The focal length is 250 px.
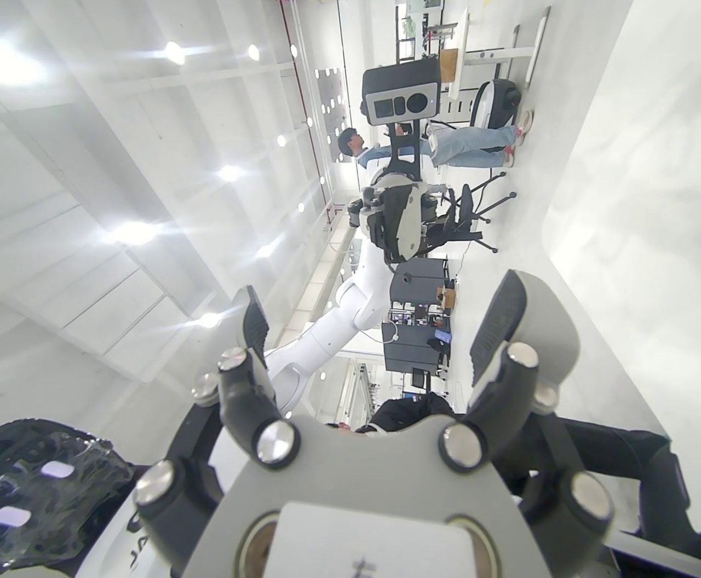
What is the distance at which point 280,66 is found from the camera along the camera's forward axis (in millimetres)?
4259

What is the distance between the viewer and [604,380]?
1121 mm

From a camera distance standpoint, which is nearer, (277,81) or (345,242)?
(277,81)

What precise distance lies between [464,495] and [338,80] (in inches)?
253.05

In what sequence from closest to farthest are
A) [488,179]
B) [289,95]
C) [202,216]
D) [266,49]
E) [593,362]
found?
[593,362], [488,179], [202,216], [266,49], [289,95]

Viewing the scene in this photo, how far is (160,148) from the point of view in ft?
8.78

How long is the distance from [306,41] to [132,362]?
6020 millimetres

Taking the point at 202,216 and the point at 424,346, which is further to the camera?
the point at 424,346

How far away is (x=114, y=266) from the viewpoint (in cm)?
239.5

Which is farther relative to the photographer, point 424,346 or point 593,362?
point 424,346

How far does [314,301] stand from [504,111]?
435.3 cm

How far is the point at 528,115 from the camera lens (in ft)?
6.50

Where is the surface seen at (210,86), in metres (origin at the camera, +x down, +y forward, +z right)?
(-2.370, 3.148, -2.081)

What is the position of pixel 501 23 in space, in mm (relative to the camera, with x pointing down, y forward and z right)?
(-2661, 2638, 1407)

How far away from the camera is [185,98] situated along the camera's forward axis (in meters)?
2.90

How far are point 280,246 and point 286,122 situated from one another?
225.7cm

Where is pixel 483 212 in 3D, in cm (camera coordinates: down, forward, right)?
(-62.8, 263.2, 121.5)

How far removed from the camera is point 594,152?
0.31 metres

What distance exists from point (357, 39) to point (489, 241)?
4.76 metres

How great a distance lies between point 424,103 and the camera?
0.20 metres

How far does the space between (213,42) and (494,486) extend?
15.759 feet

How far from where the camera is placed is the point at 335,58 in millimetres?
4863

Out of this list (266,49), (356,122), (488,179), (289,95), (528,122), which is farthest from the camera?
(356,122)
